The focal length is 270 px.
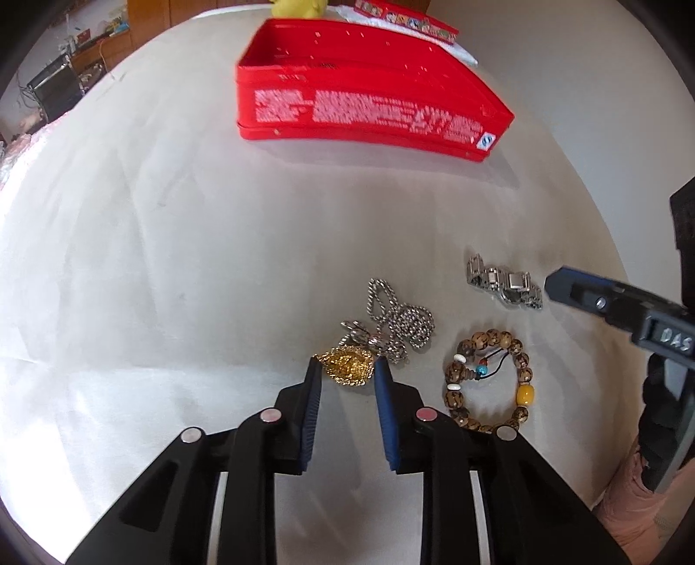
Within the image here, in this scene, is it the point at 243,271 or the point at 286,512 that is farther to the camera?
the point at 243,271

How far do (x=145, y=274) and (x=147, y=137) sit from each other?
156 mm

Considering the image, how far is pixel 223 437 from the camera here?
0.231 ft

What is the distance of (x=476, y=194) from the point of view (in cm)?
20.9

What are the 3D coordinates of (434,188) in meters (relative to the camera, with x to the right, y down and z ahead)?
(0.071, -0.088, 0.197)

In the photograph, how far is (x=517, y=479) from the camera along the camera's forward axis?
4.5 cm

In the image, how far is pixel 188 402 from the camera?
0.111m

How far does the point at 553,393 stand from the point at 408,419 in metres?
0.168

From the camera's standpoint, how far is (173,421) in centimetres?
10.5

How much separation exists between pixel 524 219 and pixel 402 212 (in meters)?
0.142

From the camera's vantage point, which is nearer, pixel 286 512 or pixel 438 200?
pixel 286 512

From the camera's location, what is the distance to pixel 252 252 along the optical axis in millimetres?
146

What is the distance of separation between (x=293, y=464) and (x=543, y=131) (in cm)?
67.2

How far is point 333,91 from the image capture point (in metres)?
0.149

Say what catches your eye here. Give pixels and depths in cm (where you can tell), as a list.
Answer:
- gold pendant [349, 367]: 12.8 cm
- silver chain [398, 321]
- wooden bead bracelet [488, 383]
- red tin [369, 108]: 16.8 cm

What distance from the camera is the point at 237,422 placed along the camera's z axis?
0.113 metres

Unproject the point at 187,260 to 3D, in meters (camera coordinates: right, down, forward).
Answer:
(-0.094, -0.021, 0.136)
